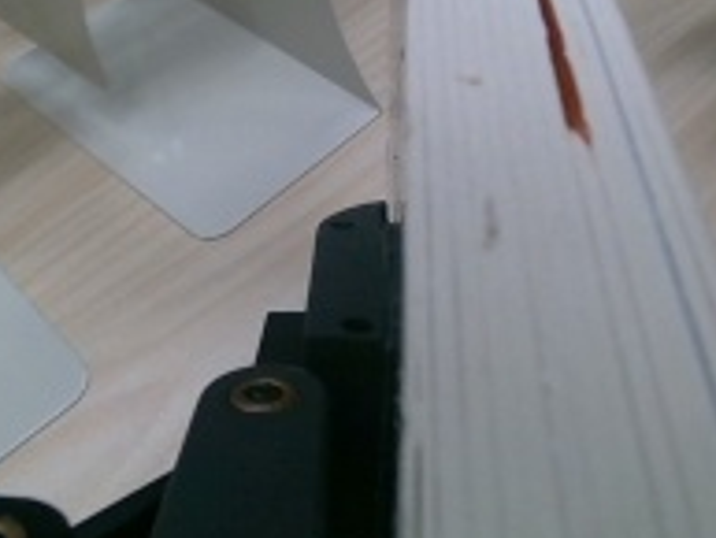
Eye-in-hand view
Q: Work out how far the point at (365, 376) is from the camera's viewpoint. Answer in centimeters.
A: ~9.6 cm.
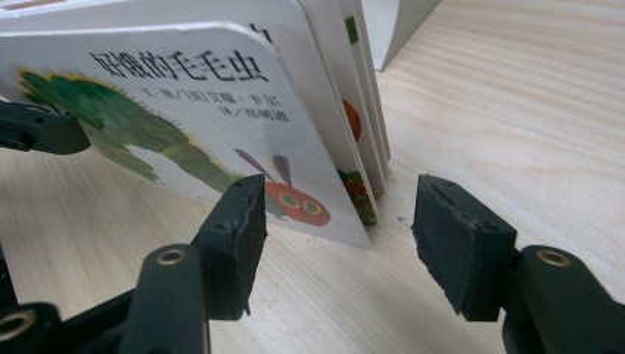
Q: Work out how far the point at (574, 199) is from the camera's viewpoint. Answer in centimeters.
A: ~14.1 cm.
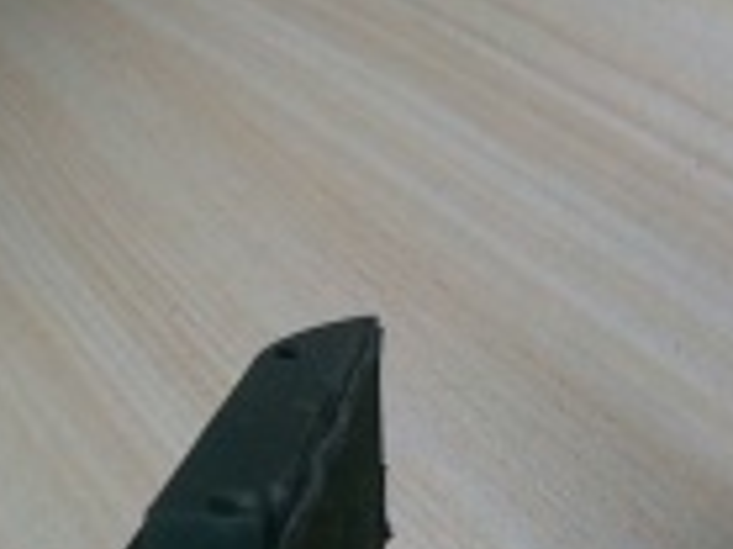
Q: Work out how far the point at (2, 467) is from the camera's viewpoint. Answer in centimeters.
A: ~20.7 cm.
